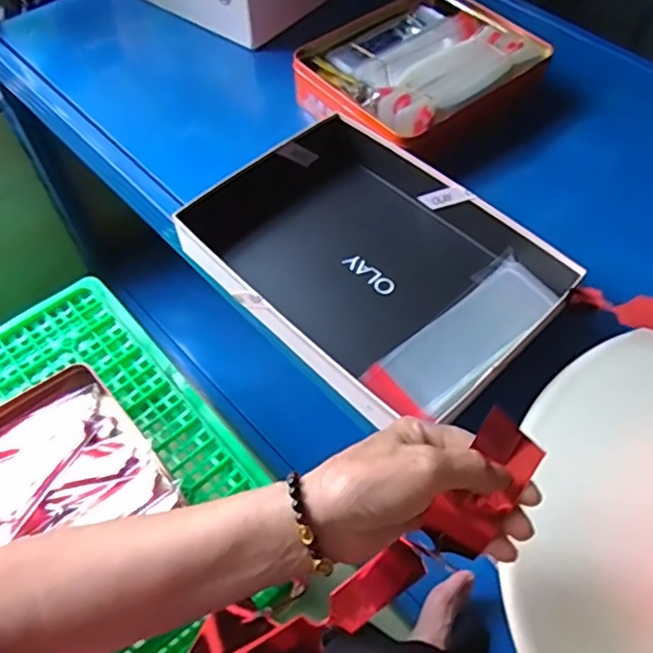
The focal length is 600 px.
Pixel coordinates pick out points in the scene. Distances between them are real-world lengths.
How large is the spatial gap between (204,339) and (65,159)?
410 millimetres

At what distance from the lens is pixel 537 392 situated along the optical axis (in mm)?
490

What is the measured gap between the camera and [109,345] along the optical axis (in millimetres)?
827

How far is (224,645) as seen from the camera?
526mm

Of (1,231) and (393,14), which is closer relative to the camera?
(393,14)

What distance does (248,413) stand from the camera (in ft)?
3.927

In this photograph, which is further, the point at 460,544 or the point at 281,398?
the point at 281,398

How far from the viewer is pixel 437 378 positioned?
50.2 centimetres

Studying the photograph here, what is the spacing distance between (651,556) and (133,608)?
0.341 metres

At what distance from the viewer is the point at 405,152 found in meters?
0.617

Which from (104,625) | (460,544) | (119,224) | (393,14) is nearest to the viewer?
(104,625)

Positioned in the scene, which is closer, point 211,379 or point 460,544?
point 460,544

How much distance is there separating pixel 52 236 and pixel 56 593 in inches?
45.35

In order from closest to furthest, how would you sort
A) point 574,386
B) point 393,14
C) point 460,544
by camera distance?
point 460,544, point 574,386, point 393,14

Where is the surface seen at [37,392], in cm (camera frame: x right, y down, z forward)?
(-35.3, 8.1, 73.5)

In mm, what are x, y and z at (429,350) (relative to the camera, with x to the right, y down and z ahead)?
(88, 21, 515)

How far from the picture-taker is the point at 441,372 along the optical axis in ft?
1.654

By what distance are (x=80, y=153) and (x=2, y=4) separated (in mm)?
267

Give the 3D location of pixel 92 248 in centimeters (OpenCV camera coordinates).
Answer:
(-44.4, -14.7, 114.4)

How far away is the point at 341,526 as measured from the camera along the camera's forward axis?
299 mm

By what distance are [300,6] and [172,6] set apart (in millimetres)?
183

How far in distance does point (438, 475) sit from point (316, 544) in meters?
0.069

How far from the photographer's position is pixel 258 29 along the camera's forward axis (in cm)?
76.5
